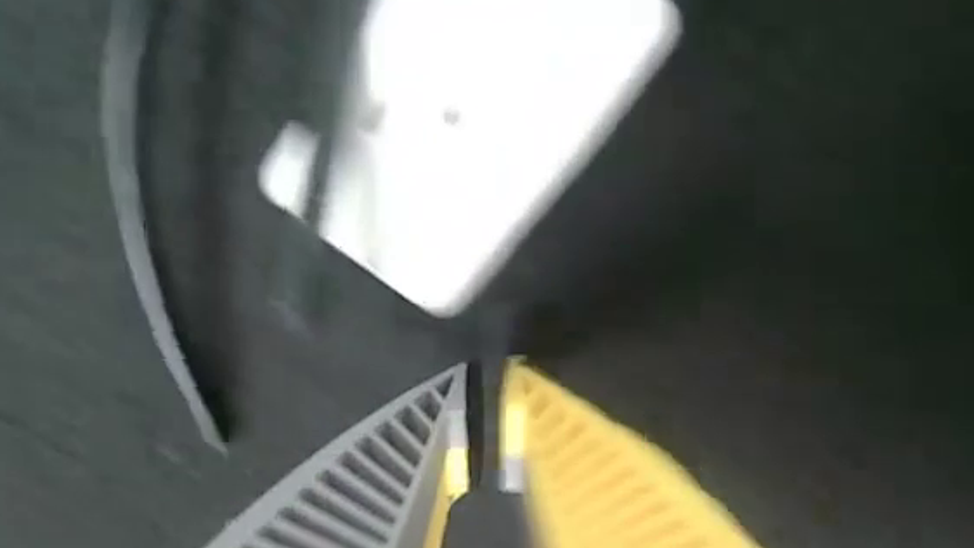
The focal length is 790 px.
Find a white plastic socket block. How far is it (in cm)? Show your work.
Location: (512, 37)
Edge pixels: (370, 9), (581, 166)
Apparent size = sqrt((581 - 370)^2 + (166 - 9)^2) = 263 px
Physical size ≈ 3.6 cm
Depth = focal length * physical size / apparent size = 790 * 3.6 / 263 = 10.8 cm
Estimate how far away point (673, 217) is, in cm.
11.4
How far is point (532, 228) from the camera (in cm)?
11.7
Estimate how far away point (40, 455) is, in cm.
14.0
